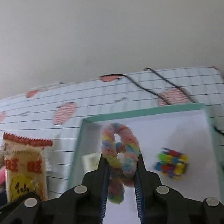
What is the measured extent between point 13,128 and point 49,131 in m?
0.164

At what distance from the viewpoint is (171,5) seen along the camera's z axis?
311mm

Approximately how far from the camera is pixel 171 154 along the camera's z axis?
211 millimetres

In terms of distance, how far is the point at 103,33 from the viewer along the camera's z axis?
41.1 centimetres

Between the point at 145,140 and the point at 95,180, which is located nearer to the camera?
the point at 95,180

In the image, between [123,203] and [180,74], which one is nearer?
[123,203]

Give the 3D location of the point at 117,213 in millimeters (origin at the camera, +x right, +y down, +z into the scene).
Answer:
(7, 152, 211)

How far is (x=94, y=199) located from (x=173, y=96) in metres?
0.289

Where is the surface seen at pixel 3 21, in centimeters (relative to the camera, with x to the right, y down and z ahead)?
(-36.1, -29.9, 39.0)

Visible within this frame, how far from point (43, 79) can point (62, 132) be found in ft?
1.063

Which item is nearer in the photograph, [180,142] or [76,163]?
[180,142]

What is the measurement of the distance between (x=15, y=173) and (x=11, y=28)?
492 mm

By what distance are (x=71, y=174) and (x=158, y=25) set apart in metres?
0.387

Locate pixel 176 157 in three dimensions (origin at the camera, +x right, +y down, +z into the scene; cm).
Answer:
(8.5, 6.0, 20.0)

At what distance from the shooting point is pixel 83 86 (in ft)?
1.424

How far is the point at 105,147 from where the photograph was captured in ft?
0.373

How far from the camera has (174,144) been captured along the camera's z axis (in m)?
0.249

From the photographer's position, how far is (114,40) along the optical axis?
426 millimetres

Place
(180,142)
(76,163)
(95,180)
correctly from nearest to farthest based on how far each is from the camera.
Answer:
(95,180) < (180,142) < (76,163)

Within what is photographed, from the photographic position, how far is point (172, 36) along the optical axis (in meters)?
0.375

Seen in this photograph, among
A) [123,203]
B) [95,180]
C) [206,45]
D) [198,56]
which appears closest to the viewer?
[95,180]

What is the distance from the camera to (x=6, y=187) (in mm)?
135

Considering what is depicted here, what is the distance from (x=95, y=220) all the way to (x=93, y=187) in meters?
0.020
